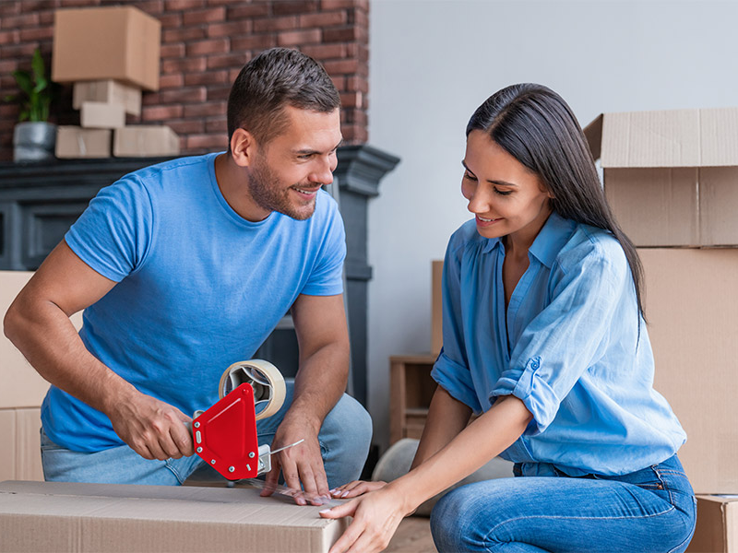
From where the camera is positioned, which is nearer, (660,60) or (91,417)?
(91,417)

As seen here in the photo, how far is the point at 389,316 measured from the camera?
3.36m

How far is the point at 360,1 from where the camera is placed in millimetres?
3338

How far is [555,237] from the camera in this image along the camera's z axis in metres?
1.23

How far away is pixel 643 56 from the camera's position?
3026 millimetres

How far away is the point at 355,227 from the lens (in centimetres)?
326

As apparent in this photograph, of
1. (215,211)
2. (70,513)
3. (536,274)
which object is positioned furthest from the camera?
(215,211)

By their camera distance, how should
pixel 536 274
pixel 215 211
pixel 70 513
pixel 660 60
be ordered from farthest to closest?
pixel 660 60, pixel 215 211, pixel 536 274, pixel 70 513

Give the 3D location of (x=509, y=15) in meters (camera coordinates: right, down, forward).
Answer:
(0.56, -1.05, 3.20)

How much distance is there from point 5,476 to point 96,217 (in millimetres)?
1022

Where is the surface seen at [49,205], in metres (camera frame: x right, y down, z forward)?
(-1.38, -0.31, 3.47)

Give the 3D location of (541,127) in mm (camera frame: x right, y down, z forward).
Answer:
(252, -217, 1165)

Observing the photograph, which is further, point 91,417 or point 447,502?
point 91,417

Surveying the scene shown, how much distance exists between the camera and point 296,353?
10.4 feet

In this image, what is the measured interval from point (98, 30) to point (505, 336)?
2.79m

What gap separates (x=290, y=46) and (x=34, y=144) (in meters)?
1.20

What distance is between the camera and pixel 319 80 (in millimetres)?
1403

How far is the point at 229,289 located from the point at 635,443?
29.4 inches

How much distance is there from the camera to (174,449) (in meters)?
1.14

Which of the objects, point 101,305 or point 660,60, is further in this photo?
point 660,60

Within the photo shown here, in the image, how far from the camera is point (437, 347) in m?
2.87

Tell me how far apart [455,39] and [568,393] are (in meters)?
2.41

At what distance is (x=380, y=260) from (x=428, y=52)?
0.89 m
